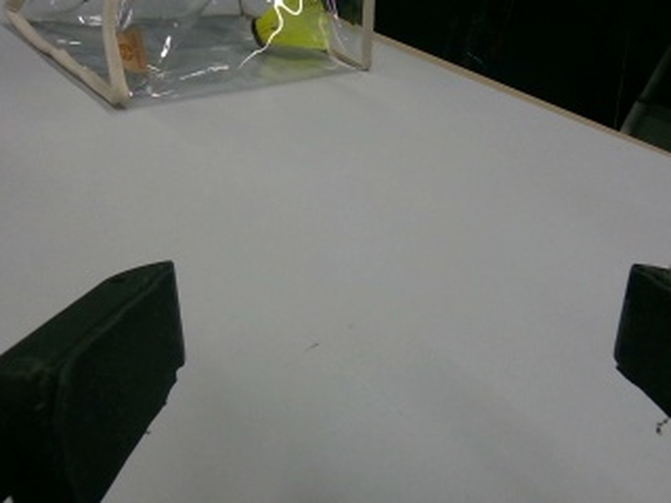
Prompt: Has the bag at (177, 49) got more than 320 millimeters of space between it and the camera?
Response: Yes.

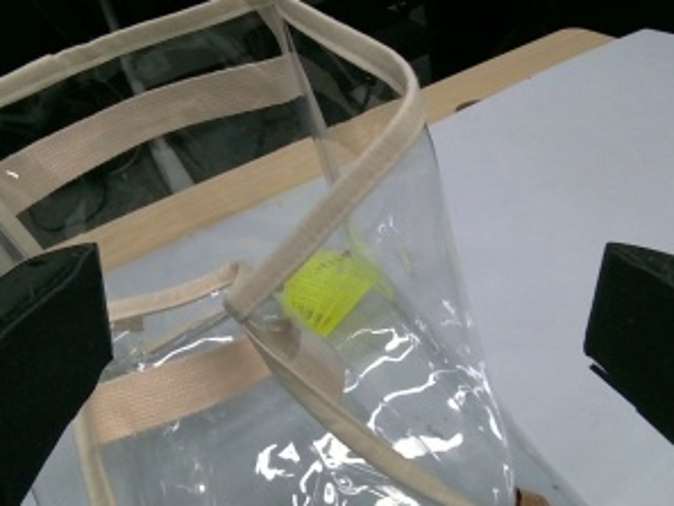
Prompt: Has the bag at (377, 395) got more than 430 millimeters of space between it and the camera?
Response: No.

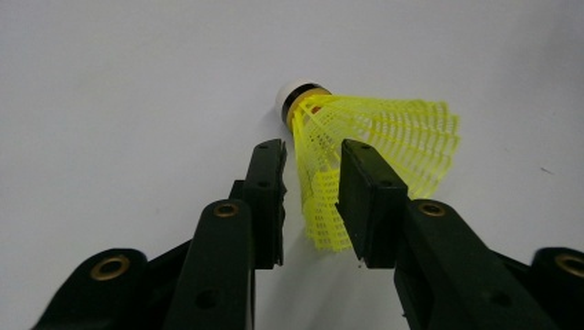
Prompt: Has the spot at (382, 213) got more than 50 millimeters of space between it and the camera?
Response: Yes.

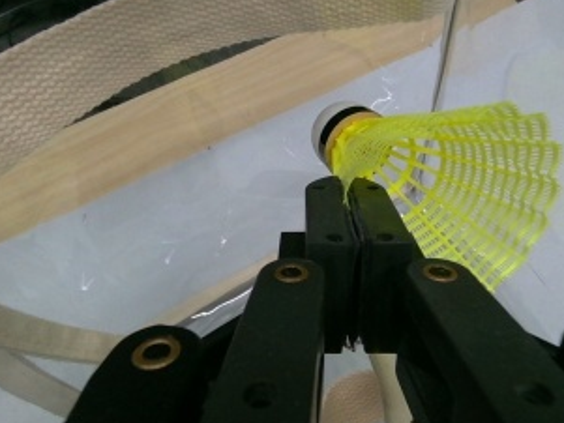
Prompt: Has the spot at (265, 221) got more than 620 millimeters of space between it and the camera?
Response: No.

